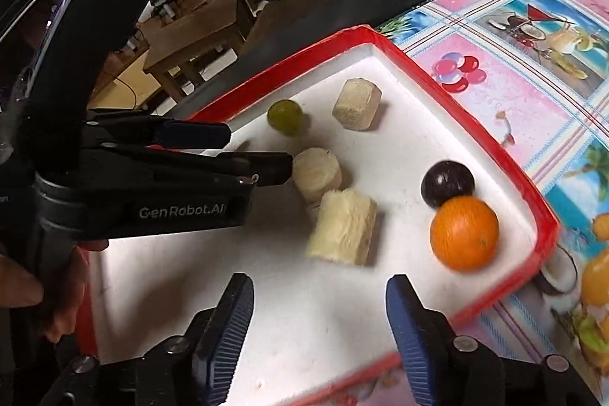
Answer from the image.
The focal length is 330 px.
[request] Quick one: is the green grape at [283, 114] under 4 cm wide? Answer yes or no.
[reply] Yes.
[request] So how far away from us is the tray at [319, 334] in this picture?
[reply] 16.8 cm.
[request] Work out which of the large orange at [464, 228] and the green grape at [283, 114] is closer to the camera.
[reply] The large orange, I think.
